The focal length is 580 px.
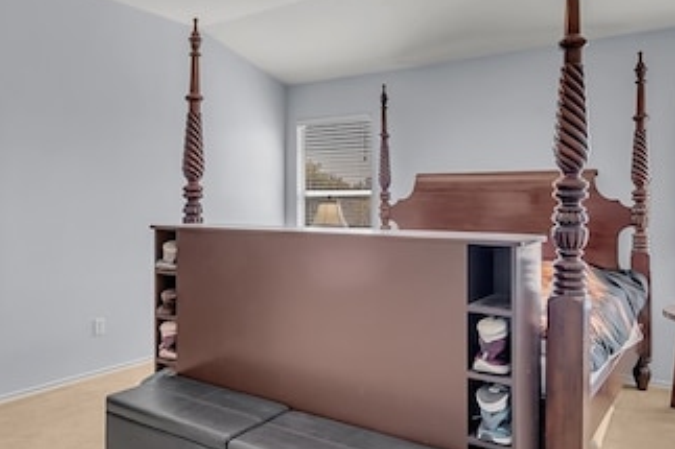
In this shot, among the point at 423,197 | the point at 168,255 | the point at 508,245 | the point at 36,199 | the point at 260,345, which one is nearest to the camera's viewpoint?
the point at 508,245

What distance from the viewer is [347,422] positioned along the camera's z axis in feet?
7.39

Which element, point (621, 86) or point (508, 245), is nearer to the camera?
point (508, 245)

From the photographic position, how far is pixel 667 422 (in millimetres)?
3433

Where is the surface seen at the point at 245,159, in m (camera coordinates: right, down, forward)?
(-0.87, -0.62, 5.46)

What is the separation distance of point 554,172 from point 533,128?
500 mm

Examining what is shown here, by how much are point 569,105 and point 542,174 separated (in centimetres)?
223

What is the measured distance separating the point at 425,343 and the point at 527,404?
391 mm

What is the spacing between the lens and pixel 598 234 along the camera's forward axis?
13.4 feet

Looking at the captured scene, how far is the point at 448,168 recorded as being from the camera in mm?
4932

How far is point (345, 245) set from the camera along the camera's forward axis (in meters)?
2.24

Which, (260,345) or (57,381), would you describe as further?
(57,381)

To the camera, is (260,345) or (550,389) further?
(260,345)

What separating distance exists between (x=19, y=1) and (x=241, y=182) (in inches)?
91.6

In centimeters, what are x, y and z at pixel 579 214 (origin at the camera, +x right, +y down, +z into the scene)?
(86, -4, 206)

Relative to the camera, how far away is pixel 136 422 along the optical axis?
7.85 feet

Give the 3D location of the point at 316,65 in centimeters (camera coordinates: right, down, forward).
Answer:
(-19, -148, 535)

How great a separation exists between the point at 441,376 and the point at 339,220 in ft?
9.26

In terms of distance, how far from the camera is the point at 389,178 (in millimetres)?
4989

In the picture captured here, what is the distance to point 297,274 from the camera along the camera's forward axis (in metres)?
2.39

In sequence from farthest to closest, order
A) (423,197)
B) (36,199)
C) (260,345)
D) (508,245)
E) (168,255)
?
(423,197) → (36,199) → (168,255) → (260,345) → (508,245)

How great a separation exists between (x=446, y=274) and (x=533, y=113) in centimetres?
295

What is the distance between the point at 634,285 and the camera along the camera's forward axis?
3758 mm
